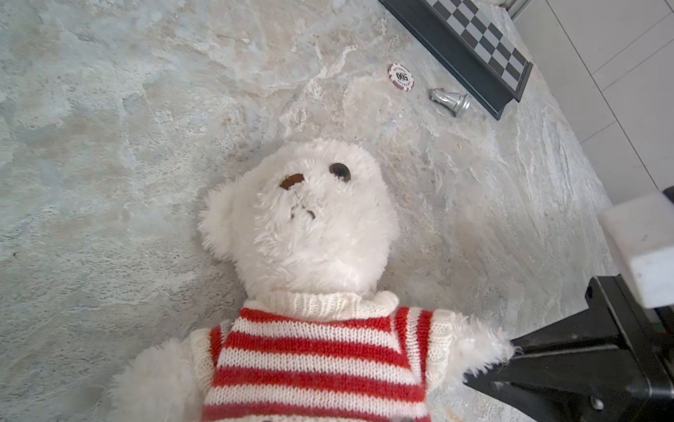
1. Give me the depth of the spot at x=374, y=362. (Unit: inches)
That's 6.5 in.
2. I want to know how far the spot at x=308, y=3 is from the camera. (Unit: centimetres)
43.4 cm from the camera.
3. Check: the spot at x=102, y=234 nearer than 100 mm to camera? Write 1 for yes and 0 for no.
0
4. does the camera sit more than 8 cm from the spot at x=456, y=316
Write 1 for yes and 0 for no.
1
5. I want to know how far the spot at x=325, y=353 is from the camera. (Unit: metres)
0.166 m or so.
